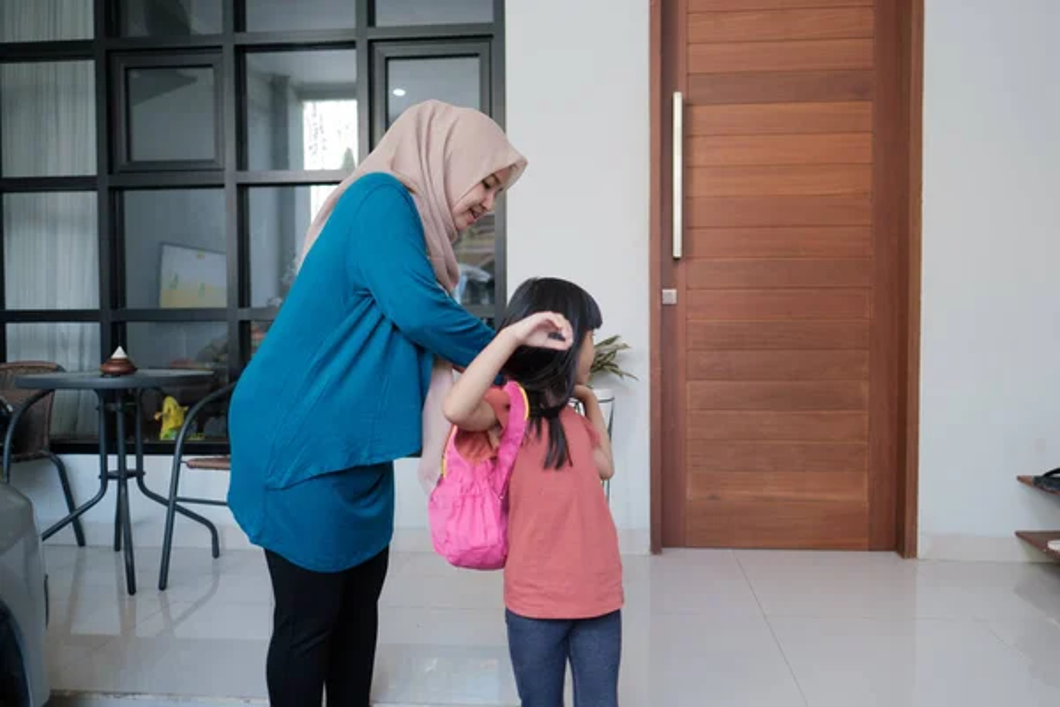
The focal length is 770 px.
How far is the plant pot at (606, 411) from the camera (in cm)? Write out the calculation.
Edges: (594, 387), (611, 436)
Actual size ≈ 19.3 cm
Size in pixels = √((611 − 594)² + (436 − 387)²) = 52 px
Distance from the camera = focal length × actual size ÷ size in pixels = 770 × 19.3 ÷ 52 = 285.8 cm
